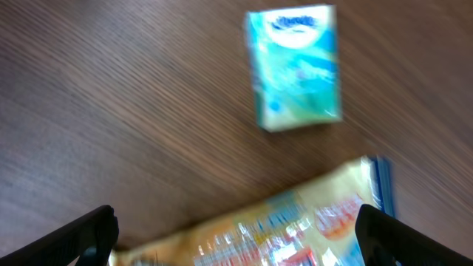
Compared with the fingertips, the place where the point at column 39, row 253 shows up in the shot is lower.
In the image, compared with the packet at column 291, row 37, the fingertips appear lower.
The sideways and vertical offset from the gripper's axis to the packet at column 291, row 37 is 3.4 cm to the right and 6.1 cm up.
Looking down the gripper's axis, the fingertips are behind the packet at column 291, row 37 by 8.8 cm.
